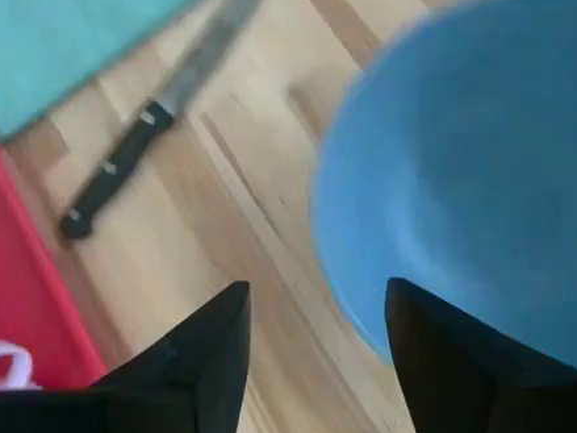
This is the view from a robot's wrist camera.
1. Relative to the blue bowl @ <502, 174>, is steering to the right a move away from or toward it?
toward
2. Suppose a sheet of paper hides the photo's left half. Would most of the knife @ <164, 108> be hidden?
yes
